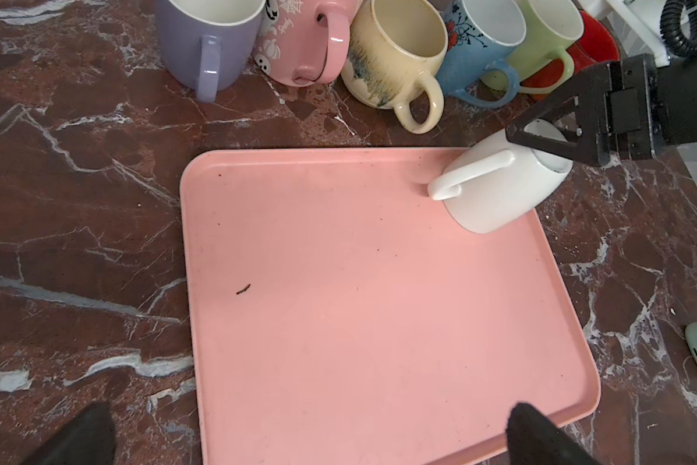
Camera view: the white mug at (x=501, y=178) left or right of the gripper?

Right

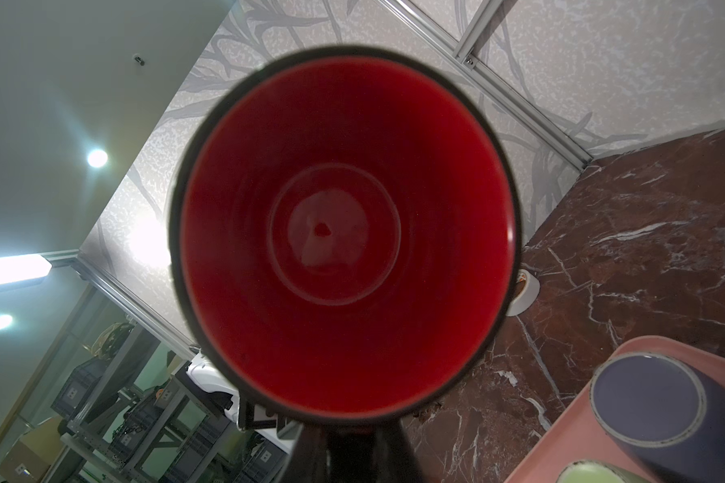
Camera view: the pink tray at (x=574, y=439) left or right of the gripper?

Right

